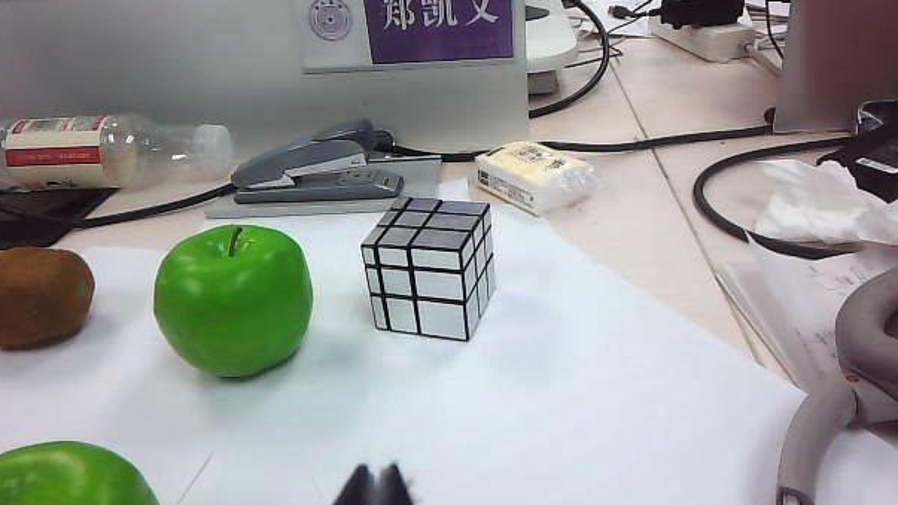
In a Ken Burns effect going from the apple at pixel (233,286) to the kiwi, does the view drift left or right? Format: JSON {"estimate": "left"}
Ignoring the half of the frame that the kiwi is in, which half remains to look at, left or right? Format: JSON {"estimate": "right"}
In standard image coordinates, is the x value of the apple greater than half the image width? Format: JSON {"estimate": "no"}
